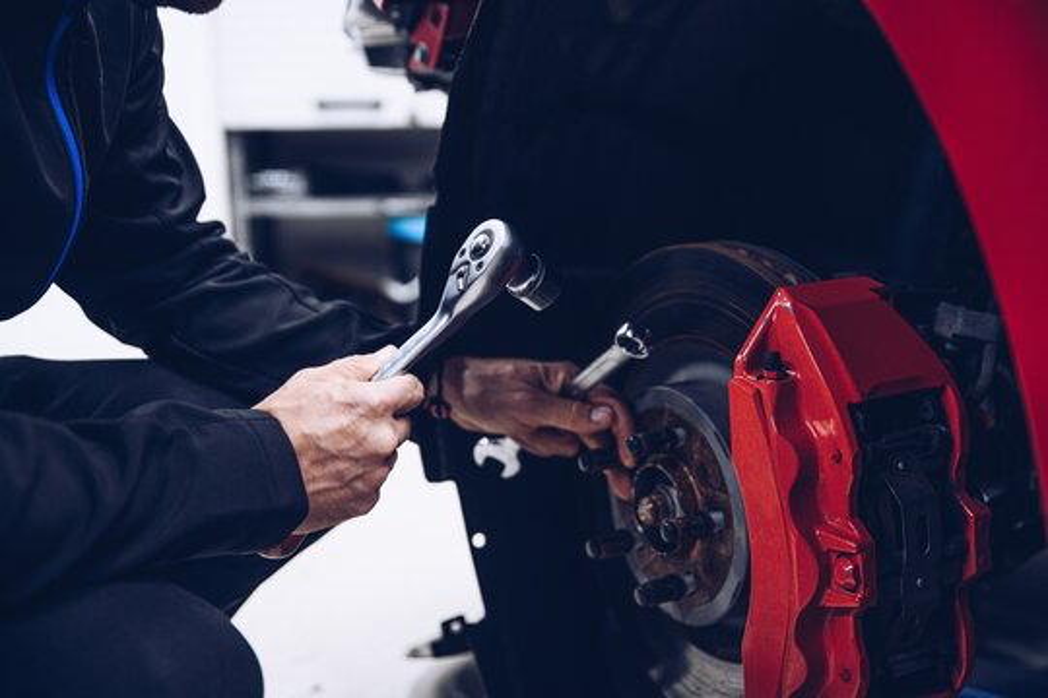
Between the wheel hub located at (686, 508) and the lug bolt located at (664, 590), the distance is 0.06 m.
From the lens, the lug bolt located at (664, 590) is about 1.15 m away.
The z-distance from the camera to pixel (150, 200) is 1.35 m.
